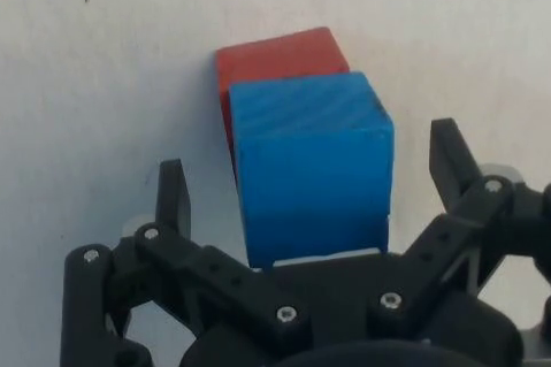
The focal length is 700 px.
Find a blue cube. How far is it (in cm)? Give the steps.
Location: (313, 166)
Opposite edges: (237, 176), (392, 161)
Size in pixels = sqrt((392 - 237)^2 + (176 - 161)^2) = 156 px
Actual size: about 4.9 cm
Depth = focal length * actual size / size in pixels = 700 * 4.9 / 156 = 22.0 cm
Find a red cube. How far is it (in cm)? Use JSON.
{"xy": [278, 52], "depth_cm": 27.9}
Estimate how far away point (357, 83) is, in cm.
24.0
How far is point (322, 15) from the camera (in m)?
0.291
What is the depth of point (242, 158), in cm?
22.0
